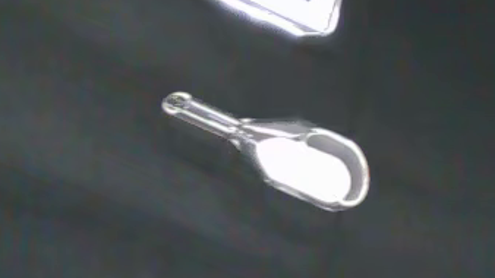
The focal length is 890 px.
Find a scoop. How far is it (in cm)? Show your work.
Position in the image: (287, 154)
Edges: (163, 102), (368, 187)
Size in the image = √((368 − 163)² + (187 − 102)²) = 222 px
True size ≈ 10.9 cm
Depth = focal length × true size / size in the image = 890 × 10.9 / 222 = 43.7 cm
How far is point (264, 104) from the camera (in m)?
0.447
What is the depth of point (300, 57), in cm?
46.7
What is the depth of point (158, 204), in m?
0.404
